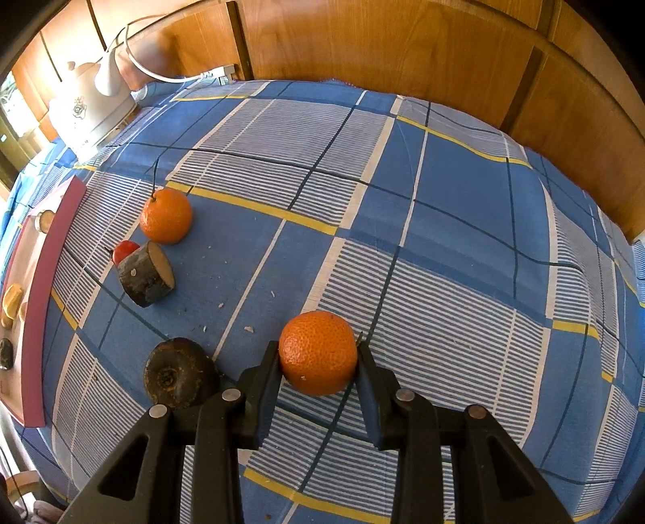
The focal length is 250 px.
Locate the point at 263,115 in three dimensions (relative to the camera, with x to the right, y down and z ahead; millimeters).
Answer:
(-56, -173, 211)

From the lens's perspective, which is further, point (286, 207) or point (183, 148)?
point (183, 148)

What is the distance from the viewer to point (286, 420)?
0.11 m

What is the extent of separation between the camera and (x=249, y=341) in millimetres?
132

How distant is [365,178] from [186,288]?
0.15 meters

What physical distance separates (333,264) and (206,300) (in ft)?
0.27

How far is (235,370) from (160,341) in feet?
0.18

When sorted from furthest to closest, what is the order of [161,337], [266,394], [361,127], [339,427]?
[361,127] → [161,337] → [339,427] → [266,394]

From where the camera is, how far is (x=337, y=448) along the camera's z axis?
0.349ft

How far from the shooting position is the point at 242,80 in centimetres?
27.9

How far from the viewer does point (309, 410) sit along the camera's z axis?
0.12 metres

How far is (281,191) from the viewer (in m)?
0.17

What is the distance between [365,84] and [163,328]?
0.35 metres

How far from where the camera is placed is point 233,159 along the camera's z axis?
187mm

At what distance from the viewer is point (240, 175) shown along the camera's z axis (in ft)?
0.59

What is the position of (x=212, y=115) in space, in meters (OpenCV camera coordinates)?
(-0.121, -0.192, 0.221)

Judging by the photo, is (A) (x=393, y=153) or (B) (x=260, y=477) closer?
(B) (x=260, y=477)

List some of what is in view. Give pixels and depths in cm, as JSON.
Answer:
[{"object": "dark round fruit", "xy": [177, 373], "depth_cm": 10.3}, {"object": "orange", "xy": [317, 353], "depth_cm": 9.6}, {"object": "small red fruit", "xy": [124, 250], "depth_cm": 13.5}]
